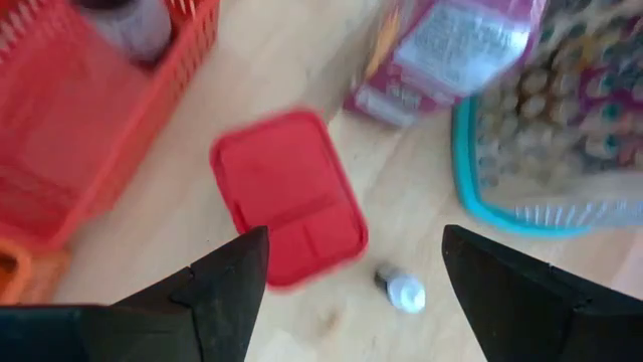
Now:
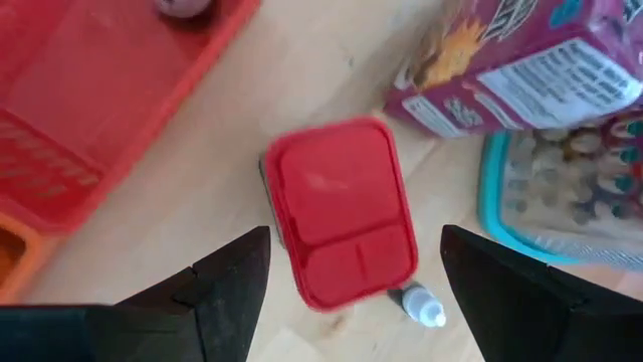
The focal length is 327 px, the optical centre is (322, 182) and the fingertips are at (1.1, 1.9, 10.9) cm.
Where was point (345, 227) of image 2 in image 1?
[287, 205]
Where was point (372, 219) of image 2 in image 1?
[311, 196]
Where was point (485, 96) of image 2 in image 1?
[409, 74]
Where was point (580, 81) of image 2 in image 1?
[467, 42]
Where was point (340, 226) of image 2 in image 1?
[283, 207]
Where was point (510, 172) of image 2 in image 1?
[479, 150]
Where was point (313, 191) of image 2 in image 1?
[254, 177]
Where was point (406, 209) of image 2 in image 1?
[348, 185]
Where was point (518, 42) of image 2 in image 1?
[413, 15]
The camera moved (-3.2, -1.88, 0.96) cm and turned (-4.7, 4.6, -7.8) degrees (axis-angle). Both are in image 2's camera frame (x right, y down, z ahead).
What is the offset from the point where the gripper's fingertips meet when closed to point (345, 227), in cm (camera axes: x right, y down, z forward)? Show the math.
Match in image 1: (287, 205)
Lens distortion: small
With the camera's turn undone = (287, 205) rotated by (4.7, -4.6, 7.8) degrees = (259, 172)
Disparity in x = 259 - 345 = -86 px
Pixels from centre = 259 - 322 = -63 px
Depth = (focal length * move right - pixels from centre * move ahead) / disparity = (327 * (-3.2) - (-63) * 0.96) / (-86) = (-1046.4 - (-60.48)) / (-86) = -985.92 / (-86) = 11.5 cm
Right of the camera = (x - centre x) * depth / focal length = (345 - 322) * 11.5 / 327 = 0.8 cm
Down from the camera = (y - centre y) * depth / focal length = (227 - 182) * 11.5 / 327 = 1.6 cm
Offset = (right, down, depth) - fingertips = (0.8, 1.6, 11.5) - (1.1, 1.9, 10.9) = (-0.3, -0.3, 0.6) cm
Would the fingertips close on that exact spot? maybe
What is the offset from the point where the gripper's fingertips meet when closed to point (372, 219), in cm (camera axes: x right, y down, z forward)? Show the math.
Match in image 1: (311, 196)
Lens distortion: small
With the camera's turn undone = (311, 196) rotated by (4.7, -4.6, 7.8) degrees = (285, 166)
Disparity in x = 285 - 372 = -87 px
Pixels from centre = 285 - 322 = -37 px
Depth = (focal length * move right - pixels from centre * move ahead) / disparity = (327 * (-3.2) - (-37) * 0.96) / (-87) = (-1046.4 - (-35.52)) / (-87) = -1010.88 / (-87) = 11.6 cm
Right of the camera = (x - centre x) * depth / focal length = (372 - 322) * 11.6 / 327 = 1.8 cm
Down from the camera = (y - centre y) * depth / focal length = (219 - 182) * 11.6 / 327 = 1.3 cm
Offset = (right, down, depth) - fingertips = (1.8, 1.3, 11.6) - (1.1, 1.9, 10.9) = (0.7, -0.6, 0.7) cm
Would the fingertips close on that exact spot? maybe
